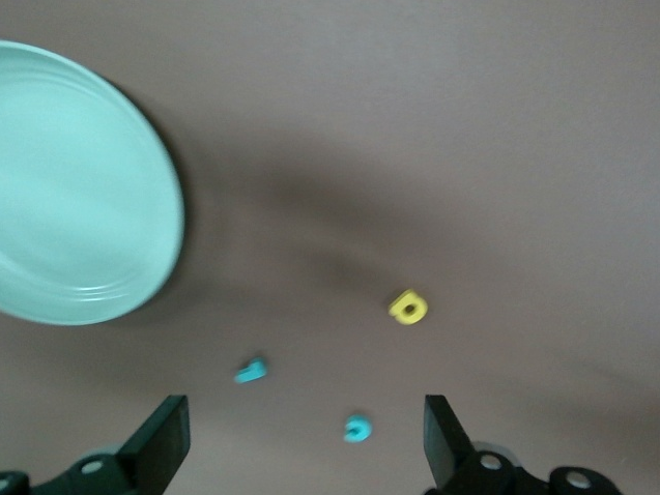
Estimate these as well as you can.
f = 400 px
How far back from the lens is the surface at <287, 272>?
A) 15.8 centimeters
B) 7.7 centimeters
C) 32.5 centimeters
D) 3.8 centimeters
C)
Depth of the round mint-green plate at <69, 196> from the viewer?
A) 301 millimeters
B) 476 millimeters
A)
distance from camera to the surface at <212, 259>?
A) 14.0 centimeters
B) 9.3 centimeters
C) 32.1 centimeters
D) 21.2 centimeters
C)
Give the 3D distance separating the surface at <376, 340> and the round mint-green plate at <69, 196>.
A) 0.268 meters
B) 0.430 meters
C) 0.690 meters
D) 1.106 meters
A)
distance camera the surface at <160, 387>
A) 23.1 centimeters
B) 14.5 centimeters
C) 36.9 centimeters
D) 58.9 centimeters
C)
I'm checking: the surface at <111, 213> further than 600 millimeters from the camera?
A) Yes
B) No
B)
